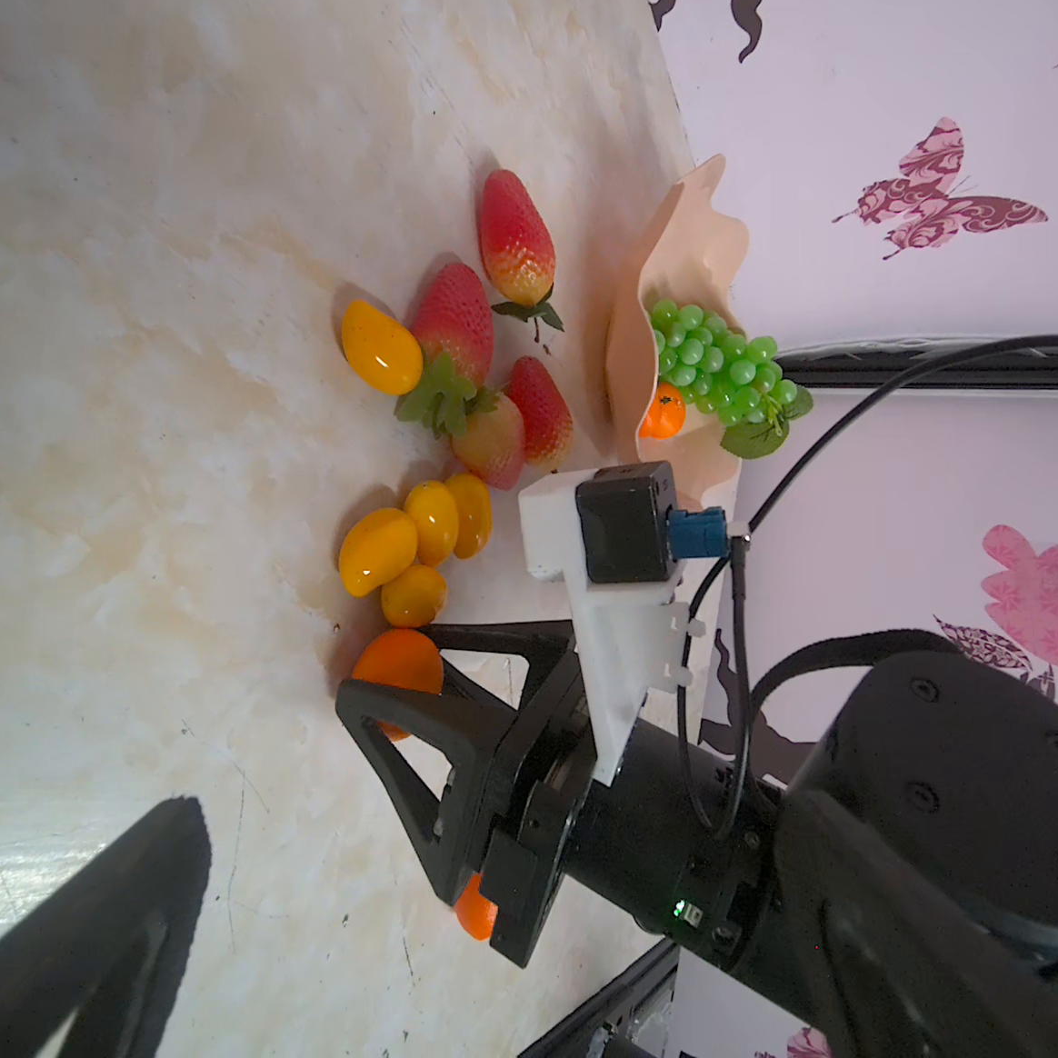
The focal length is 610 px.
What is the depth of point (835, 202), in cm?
66.5
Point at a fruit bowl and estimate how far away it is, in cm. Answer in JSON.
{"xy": [688, 256], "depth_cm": 48.9}
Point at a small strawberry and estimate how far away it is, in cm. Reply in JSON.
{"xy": [518, 253], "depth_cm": 28.9}
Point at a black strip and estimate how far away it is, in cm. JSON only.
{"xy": [1045, 370], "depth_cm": 78.3}
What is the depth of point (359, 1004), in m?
0.28
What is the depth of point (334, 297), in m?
0.23
